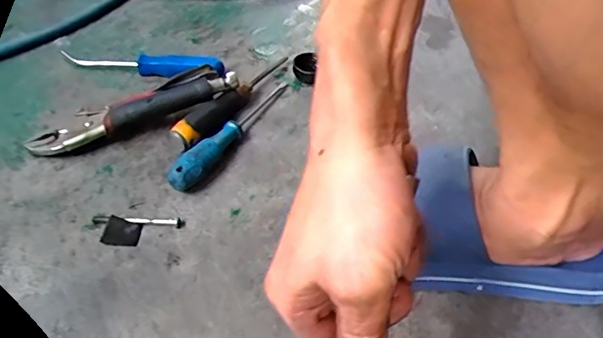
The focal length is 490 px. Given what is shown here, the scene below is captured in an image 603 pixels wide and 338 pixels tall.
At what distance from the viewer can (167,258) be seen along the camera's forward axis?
41.0 cm

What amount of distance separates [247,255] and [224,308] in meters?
0.05

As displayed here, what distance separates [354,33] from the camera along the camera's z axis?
24.3 cm

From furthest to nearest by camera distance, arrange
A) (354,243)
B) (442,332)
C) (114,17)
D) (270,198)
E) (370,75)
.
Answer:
(114,17), (270,198), (442,332), (370,75), (354,243)

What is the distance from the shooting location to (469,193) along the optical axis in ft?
1.21

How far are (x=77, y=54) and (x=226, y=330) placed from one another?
410 millimetres

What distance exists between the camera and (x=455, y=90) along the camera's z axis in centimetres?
59.8

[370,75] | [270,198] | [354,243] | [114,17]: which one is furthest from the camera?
[114,17]

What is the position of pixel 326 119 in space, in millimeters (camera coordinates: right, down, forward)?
(12, -24, 235)

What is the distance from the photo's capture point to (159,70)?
1.892ft

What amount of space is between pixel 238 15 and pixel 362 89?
517 mm

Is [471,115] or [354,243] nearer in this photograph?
[354,243]

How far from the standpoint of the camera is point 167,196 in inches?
17.96

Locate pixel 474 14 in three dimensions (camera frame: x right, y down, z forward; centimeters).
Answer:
(8.1, -7.2, 23.0)

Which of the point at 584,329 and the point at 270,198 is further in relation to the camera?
the point at 270,198

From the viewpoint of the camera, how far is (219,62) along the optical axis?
0.57m

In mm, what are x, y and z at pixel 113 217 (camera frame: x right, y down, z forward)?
(-161, 41, 422)

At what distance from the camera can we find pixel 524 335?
1.240 ft

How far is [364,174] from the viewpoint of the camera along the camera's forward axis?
0.712ft

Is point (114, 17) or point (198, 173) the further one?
point (114, 17)

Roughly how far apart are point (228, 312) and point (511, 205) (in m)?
0.22

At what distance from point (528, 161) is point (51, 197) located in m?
0.39

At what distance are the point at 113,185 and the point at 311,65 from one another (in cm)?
26.0
